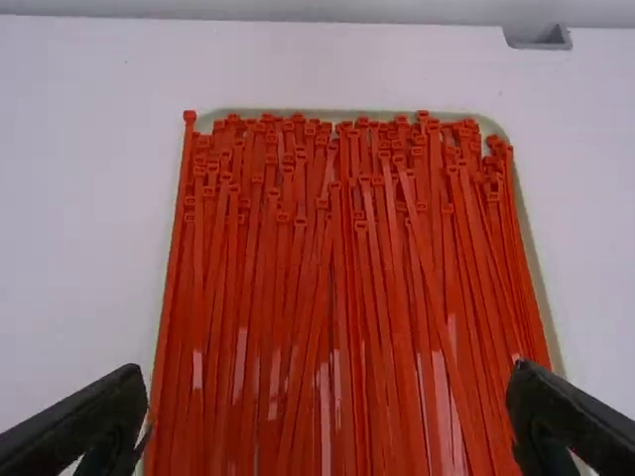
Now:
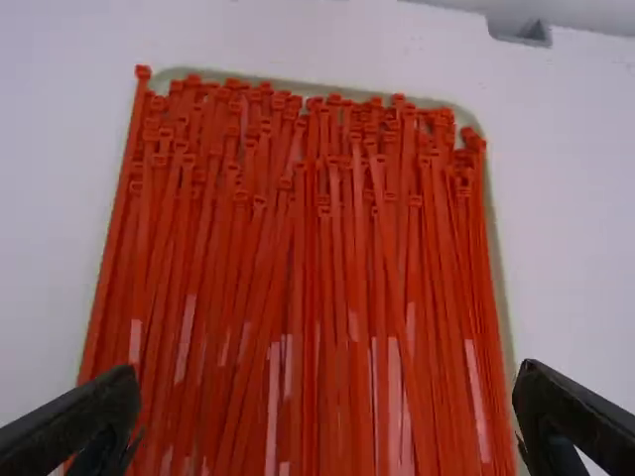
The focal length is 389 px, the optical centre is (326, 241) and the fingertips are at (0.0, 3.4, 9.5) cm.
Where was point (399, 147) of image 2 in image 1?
[427, 160]
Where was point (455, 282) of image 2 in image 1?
[494, 284]
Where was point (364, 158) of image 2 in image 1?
[395, 173]
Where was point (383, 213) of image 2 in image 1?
[416, 223]
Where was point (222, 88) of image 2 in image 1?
[259, 123]
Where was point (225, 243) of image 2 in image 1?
[271, 263]
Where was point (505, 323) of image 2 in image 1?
[549, 323]
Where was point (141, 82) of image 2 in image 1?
[188, 125]
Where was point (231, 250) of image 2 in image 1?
[277, 269]
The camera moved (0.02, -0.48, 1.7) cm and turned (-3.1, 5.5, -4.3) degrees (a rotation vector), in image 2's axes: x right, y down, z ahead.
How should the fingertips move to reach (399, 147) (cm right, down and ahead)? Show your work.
Same point in image 1: (427, 160)
Lens distortion: small
With the camera's turn undone = (427, 160) rotated by (3.1, -5.5, 4.3) degrees = (395, 146)
Shift in x = 395 - 399 = -4 px, too small to triangulate
Estimated depth ≈ 28.9 cm
Right of the camera = (x - centre x) · depth / focal length = (399 - 326) · 28.9 / 389 = 5.4 cm
Down from the camera = (y - centre y) · depth / focal length = (147 - 241) · 28.9 / 389 = -7.0 cm
From the fingertips = (right, down, depth) - fingertips = (5.4, -7.0, 28.9) - (0.0, 3.4, 9.5) = (5.4, -10.4, 19.4) cm
Would the fingertips close on that exact spot? no
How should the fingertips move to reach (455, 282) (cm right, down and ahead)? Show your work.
Same point in image 1: (494, 284)
Lens distortion: small, but the shift is too small to rely on once the turn is undone
Estimated depth ≈ 26.4 cm
Right of the camera = (x - centre x) · depth / focal length = (455 - 326) · 26.4 / 389 = 8.8 cm
Down from the camera = (y - centre y) · depth / focal length = (282 - 241) · 26.4 / 389 = 2.8 cm
From the fingertips = (right, down, depth) - fingertips = (8.8, 2.8, 26.4) - (0.0, 3.4, 9.5) = (8.8, -0.6, 16.9) cm
Would the fingertips close on that exact spot? no
